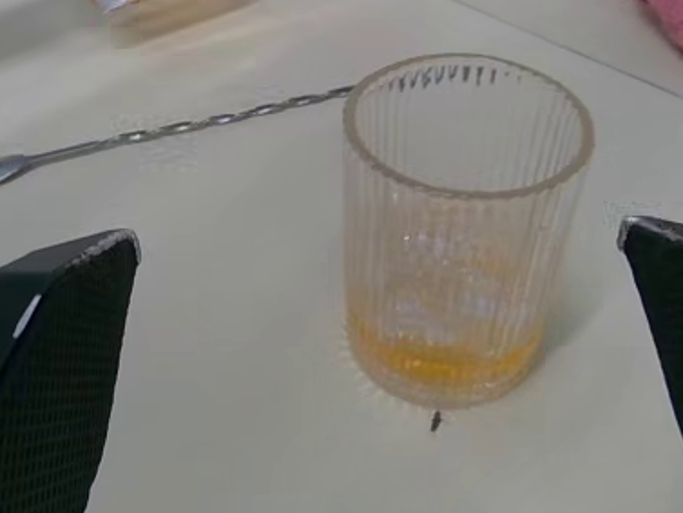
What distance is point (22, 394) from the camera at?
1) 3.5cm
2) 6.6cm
2
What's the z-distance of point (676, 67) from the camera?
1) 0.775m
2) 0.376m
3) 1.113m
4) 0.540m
2
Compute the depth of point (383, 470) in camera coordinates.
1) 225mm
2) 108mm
1
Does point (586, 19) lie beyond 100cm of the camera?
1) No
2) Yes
1
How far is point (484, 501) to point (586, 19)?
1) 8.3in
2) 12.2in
2
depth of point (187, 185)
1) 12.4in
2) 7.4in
1
